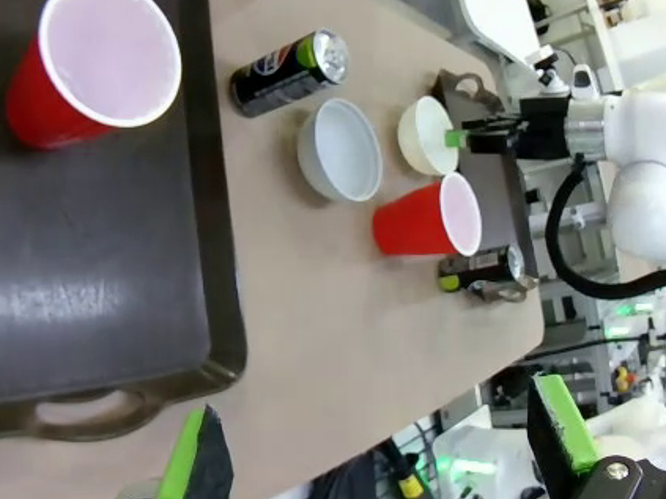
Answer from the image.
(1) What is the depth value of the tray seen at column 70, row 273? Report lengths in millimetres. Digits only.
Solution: 365
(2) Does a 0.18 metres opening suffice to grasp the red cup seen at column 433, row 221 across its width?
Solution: yes
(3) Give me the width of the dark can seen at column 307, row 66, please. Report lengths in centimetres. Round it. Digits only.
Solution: 5
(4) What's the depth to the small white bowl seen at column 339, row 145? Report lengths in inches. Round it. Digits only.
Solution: 25
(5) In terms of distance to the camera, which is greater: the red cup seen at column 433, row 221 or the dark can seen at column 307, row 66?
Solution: red cup
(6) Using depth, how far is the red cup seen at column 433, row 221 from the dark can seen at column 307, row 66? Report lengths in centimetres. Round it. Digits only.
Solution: 24
